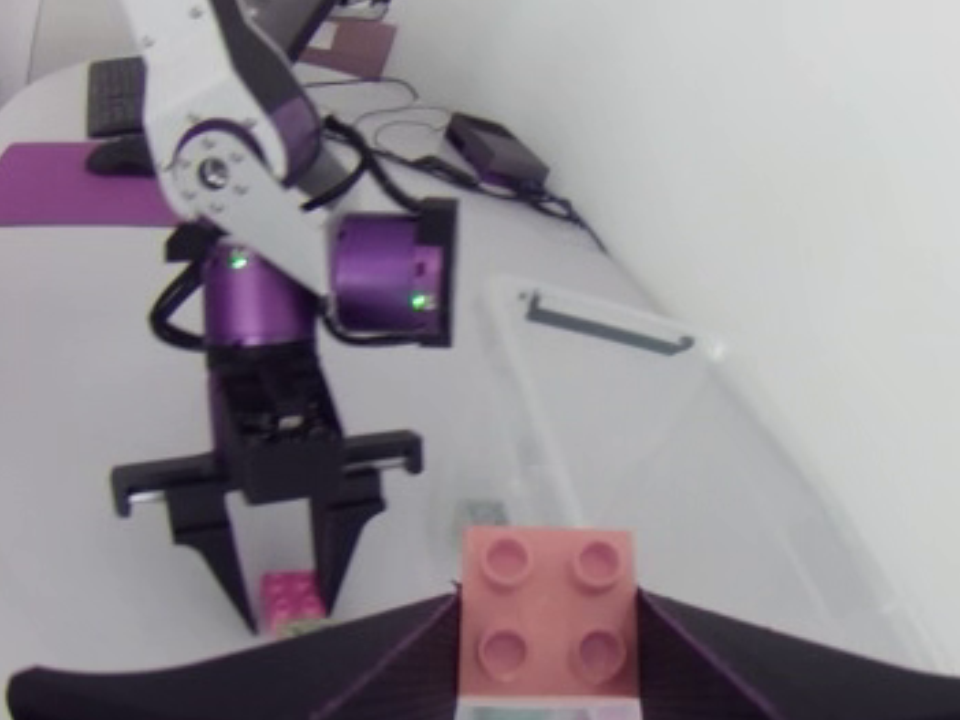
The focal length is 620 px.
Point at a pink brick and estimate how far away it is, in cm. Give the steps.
Position in the image: (548, 576)
Endpoints: (548, 529), (548, 696)
Apparent size = 696 - 529 = 167 px
True size ≈ 2.8 cm
Depth = focal length × true size / apparent size = 620 × 2.8 / 167 = 10.4 cm
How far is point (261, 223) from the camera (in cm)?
23.2
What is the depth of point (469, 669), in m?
0.097
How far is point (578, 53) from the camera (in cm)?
101.1
